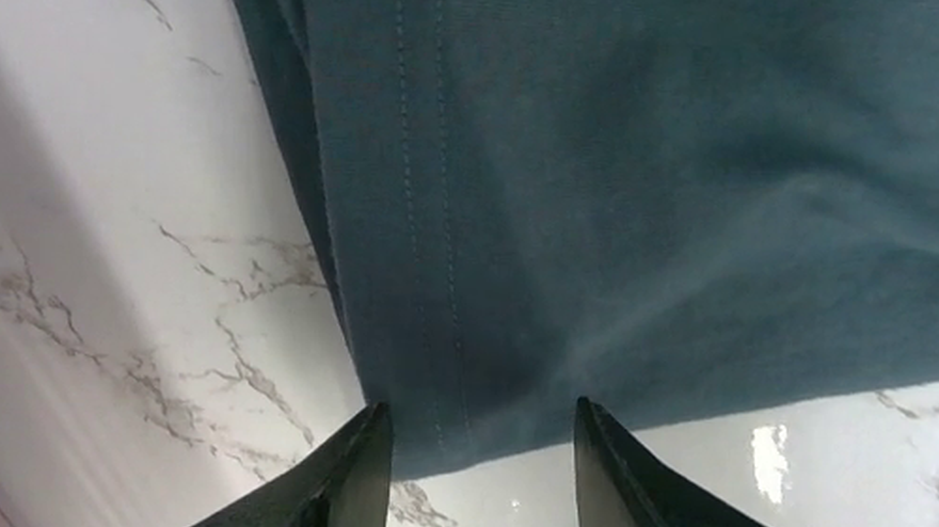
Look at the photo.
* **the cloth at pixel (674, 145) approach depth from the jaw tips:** 3.4 cm
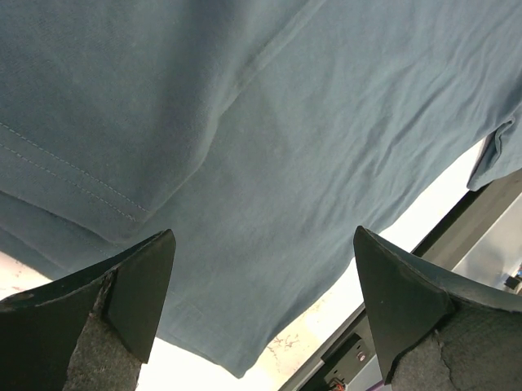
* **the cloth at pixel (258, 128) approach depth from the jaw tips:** 5.8 cm
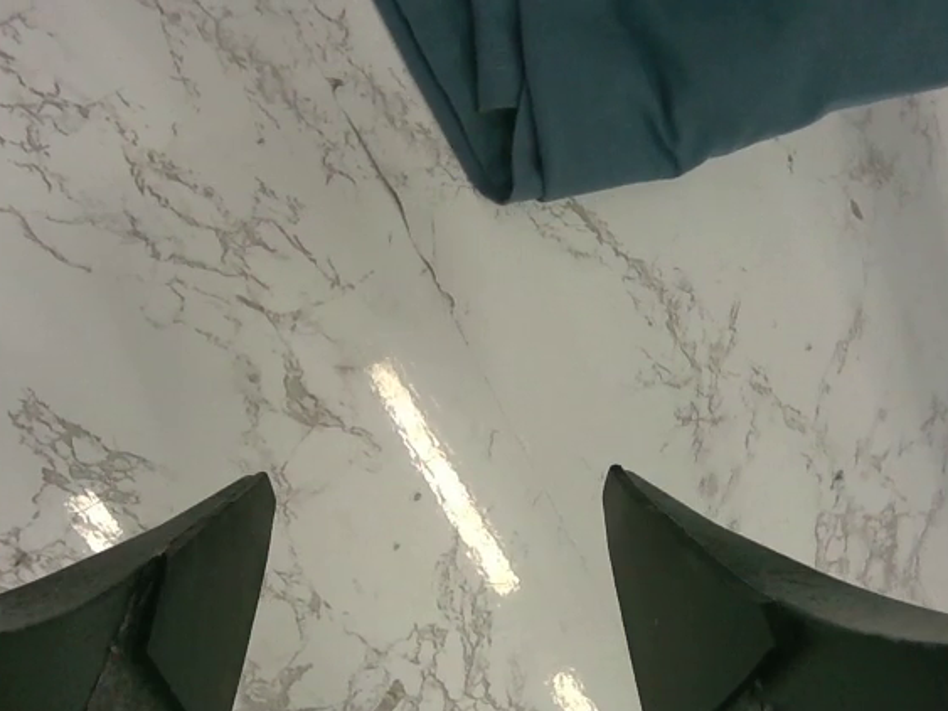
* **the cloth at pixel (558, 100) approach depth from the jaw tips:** 17.8 cm
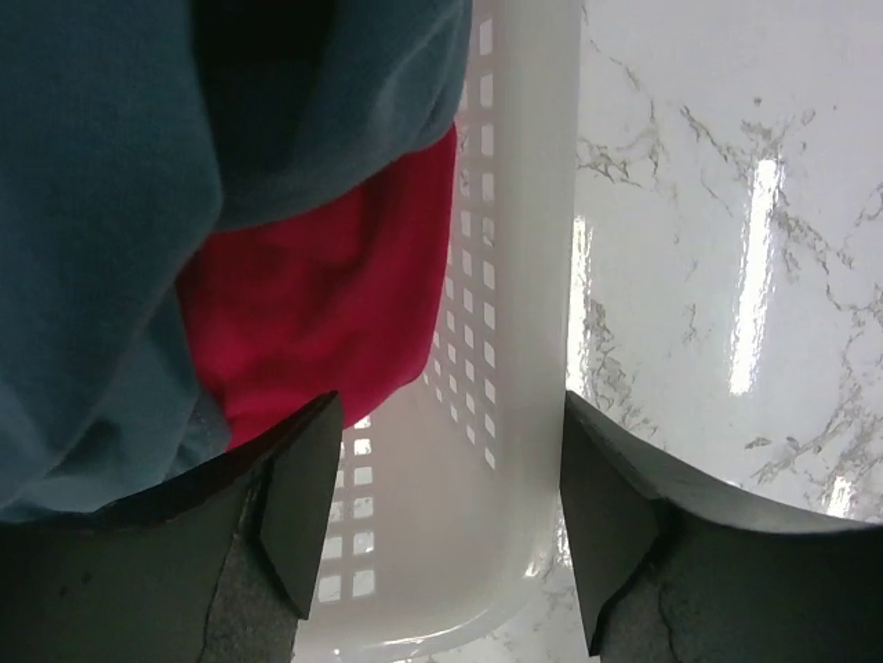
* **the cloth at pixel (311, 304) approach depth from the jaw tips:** 3.0 cm
